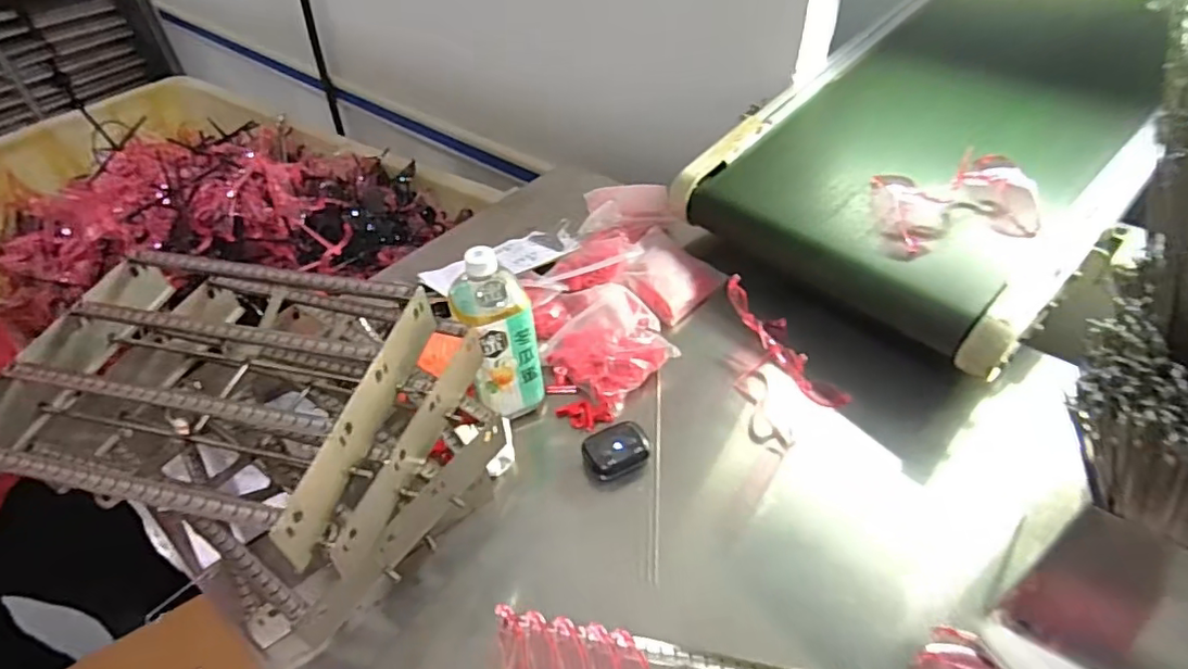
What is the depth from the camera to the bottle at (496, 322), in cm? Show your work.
Edges: (471, 247), (528, 413)
Actual span across the view ≈ 19.8 cm
Apparent span = sqrt((528 - 471)^2 + (413 - 247)^2) = 176 px
Focal length ≈ 630 px
Distance = focal length * actual span / apparent span = 630 * 19.8 / 176 = 70.9 cm
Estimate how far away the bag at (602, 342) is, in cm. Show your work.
Edges: (577, 294), (667, 361)
Actual span across the view ≈ 14.7 cm
Apparent span = sqrt((667 - 577)^2 + (361 - 294)^2) = 112 px
Distance = focal length * actual span / apparent span = 630 * 14.7 / 112 = 82.7 cm
